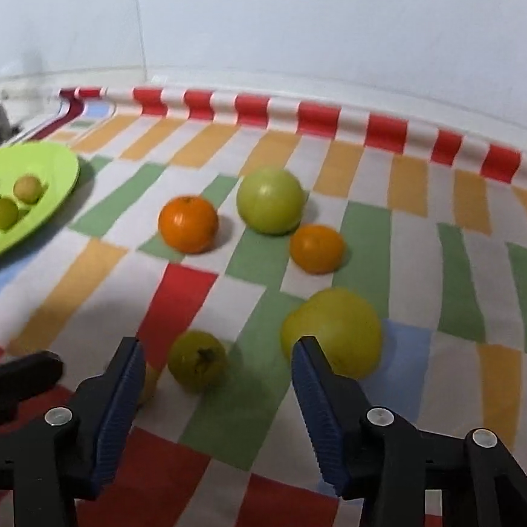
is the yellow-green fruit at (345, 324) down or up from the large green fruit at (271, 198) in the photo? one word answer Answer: Down.
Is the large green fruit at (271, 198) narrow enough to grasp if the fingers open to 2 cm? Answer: No.
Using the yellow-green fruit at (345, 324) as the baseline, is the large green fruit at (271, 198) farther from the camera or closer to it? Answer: Farther.
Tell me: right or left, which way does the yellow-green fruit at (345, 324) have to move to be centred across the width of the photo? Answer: Left.
